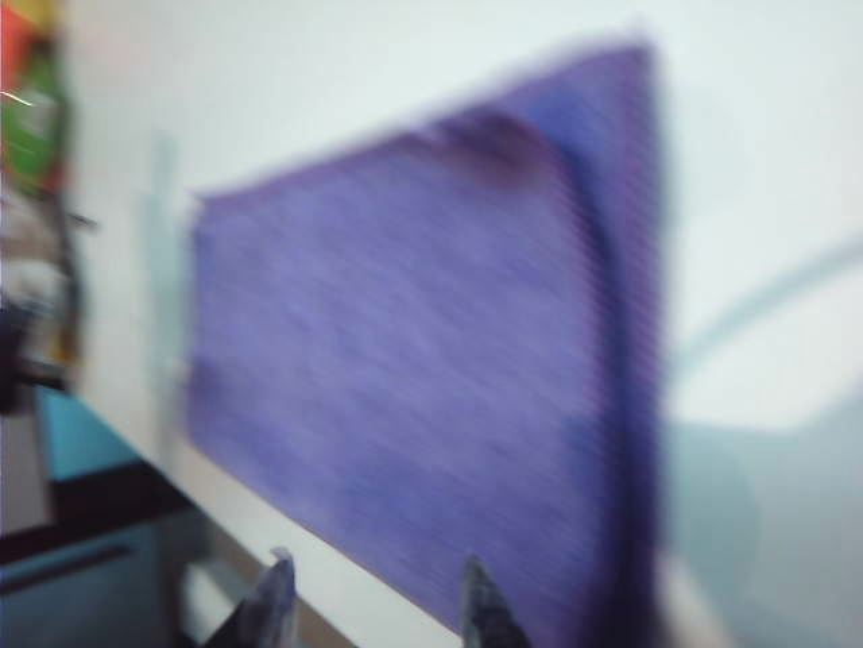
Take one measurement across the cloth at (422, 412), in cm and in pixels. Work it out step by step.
True size ≈ 15.2 cm
Endpoints: (421, 608), (424, 125)
Size in the image = sqrt((424 - 421)^2 + (608 - 125)^2) = 483 px
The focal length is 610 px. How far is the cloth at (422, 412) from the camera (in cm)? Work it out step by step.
Distance from the camera = focal length * true size / size in the image = 610 * 15.2 / 483 = 19.2 cm
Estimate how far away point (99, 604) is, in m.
2.987
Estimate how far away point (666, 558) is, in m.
0.128
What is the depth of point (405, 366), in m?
0.198
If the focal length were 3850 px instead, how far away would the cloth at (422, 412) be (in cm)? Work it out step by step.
Distance from the camera = focal length * true size / size in the image = 3850 * 15.2 / 483 = 121.2 cm
